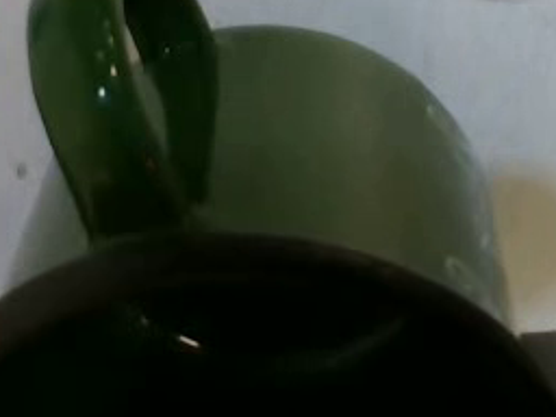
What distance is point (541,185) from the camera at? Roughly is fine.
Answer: 250 mm
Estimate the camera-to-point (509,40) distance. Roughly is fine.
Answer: 247 mm
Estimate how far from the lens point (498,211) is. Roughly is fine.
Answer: 251 mm
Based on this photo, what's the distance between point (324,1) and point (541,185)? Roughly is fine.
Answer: 54 mm
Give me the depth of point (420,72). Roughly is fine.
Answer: 249 mm
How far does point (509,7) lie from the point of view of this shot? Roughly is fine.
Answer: 246 mm
